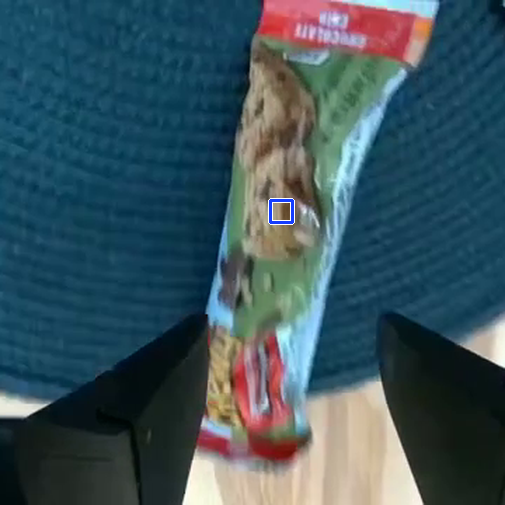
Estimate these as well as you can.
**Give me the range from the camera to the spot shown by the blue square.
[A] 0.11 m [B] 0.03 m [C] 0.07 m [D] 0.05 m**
A

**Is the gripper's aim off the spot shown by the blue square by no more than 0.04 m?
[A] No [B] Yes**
B

